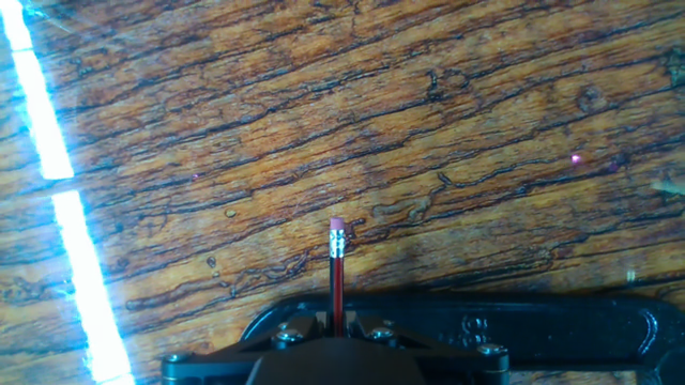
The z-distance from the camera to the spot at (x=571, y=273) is 30.8 cm.
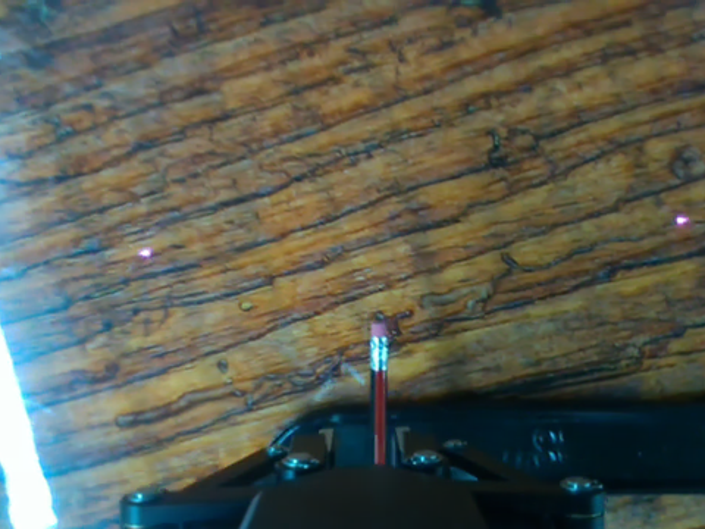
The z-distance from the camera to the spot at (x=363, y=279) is 33.9 cm.
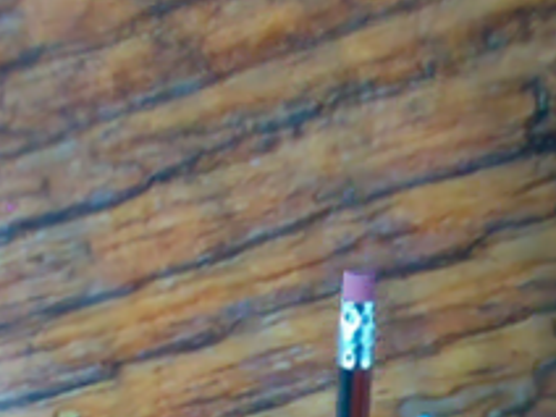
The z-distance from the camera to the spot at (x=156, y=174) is 31.8 cm.
